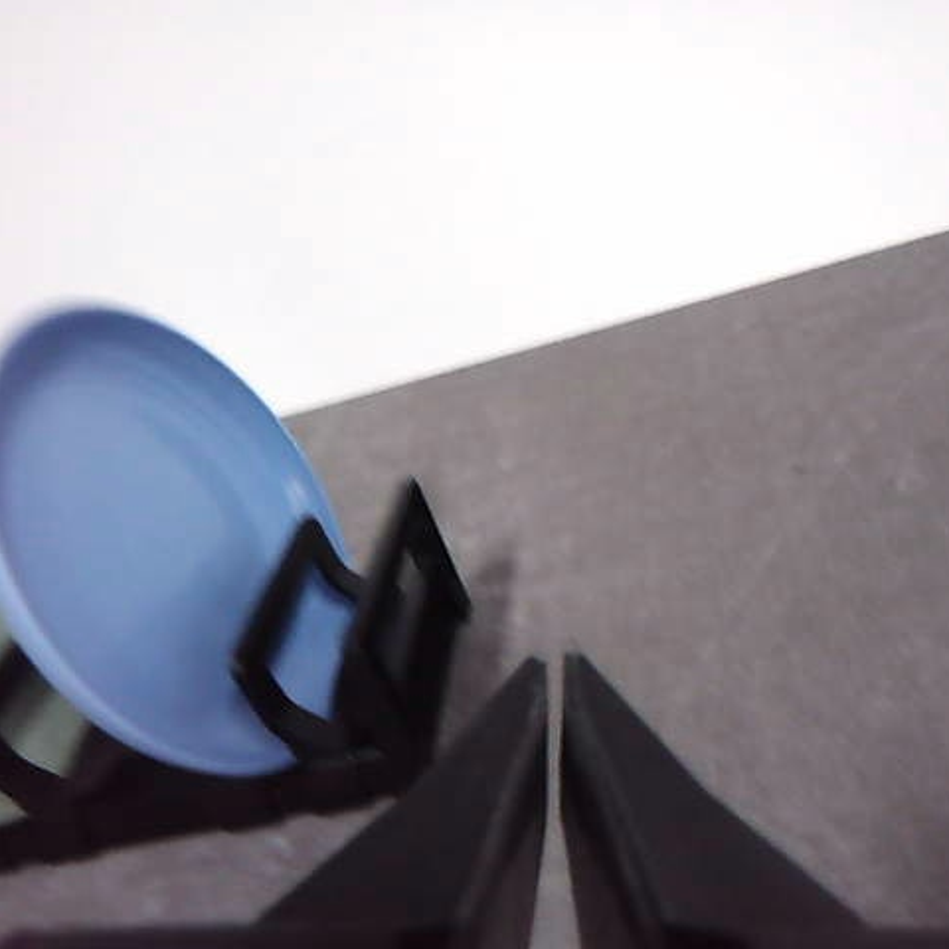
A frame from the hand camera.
Along the line the hand is pointing, how far ahead of the fingertips does the blue plate seen at (141, 536) lie? Tell me briefly.
229 millimetres.
What's the sideways correction so the jaws line up with the blue plate seen at (141, 536)? Tell me briefly.
About 168 millimetres left, I think.
